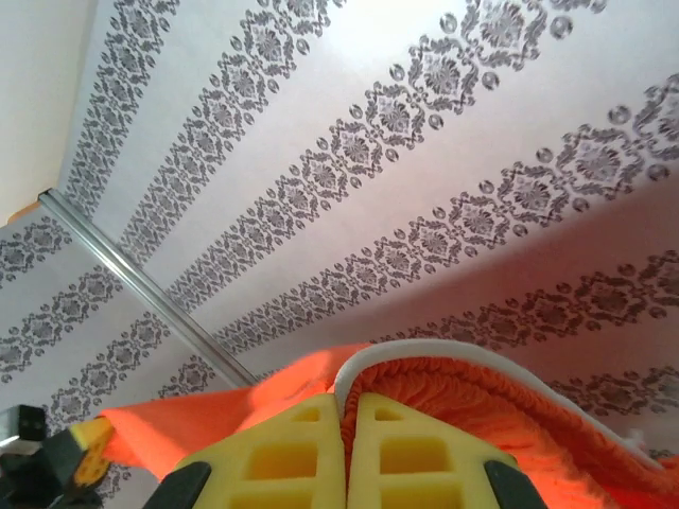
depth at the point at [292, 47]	0.402 metres
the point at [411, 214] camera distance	0.458 metres
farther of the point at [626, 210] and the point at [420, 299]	the point at [420, 299]
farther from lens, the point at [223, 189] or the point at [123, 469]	the point at [123, 469]
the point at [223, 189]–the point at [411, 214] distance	0.277 metres
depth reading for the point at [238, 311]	0.783 metres
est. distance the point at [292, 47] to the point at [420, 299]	0.326 metres
